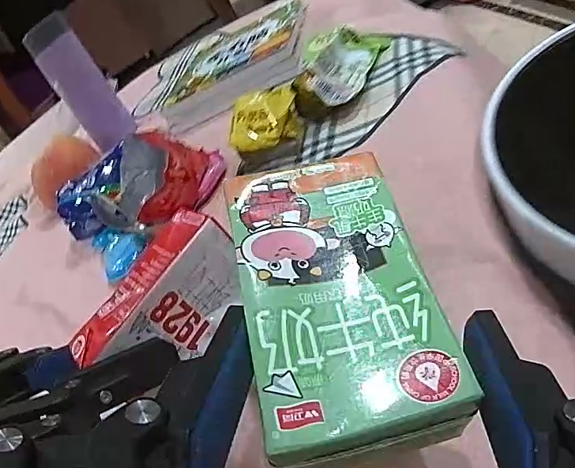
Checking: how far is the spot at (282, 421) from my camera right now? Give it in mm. 97 millimeters
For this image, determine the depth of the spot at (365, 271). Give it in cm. 11.8 centimeters
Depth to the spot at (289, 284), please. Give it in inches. 4.7 inches
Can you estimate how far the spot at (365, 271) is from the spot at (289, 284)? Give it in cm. 1.9 centimeters
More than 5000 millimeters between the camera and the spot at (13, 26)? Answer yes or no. No
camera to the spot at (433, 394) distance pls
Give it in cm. 9.5 centimeters
